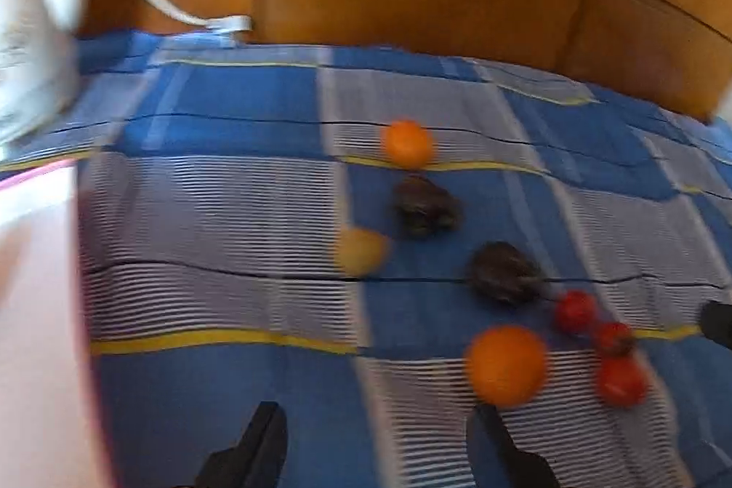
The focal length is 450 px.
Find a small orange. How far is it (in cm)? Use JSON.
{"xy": [507, 364], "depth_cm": 19.4}
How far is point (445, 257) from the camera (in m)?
0.27
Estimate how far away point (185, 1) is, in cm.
37.6
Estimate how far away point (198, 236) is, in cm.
23.9
